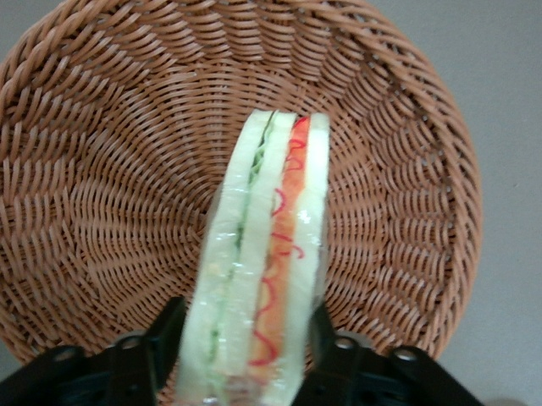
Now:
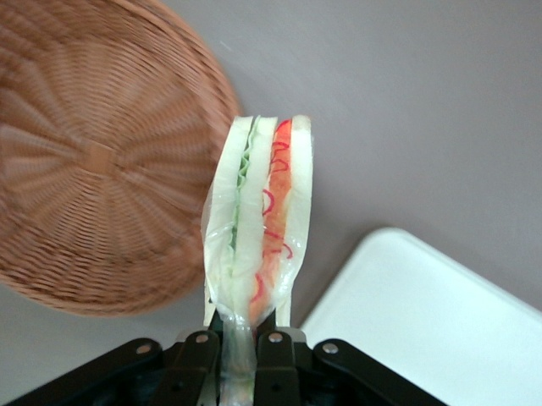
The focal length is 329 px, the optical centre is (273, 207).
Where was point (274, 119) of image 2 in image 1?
moved
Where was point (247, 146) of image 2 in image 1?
moved
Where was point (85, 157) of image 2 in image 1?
[202, 217]
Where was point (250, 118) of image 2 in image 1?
moved
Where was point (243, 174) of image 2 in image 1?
moved
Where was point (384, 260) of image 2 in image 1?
out of view
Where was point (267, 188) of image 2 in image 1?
moved
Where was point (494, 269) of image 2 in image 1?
out of view
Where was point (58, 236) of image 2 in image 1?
[117, 302]
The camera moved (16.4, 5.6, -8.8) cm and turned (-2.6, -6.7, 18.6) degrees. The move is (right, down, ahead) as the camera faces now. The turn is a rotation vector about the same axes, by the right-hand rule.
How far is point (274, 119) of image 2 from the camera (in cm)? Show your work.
Match in image 1: it moved, so can't triangulate
Depth by eye ~ 16.8 cm
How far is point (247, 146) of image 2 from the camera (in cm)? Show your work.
Match in image 1: it moved, so can't triangulate
Depth by eye ~ 15.6 cm
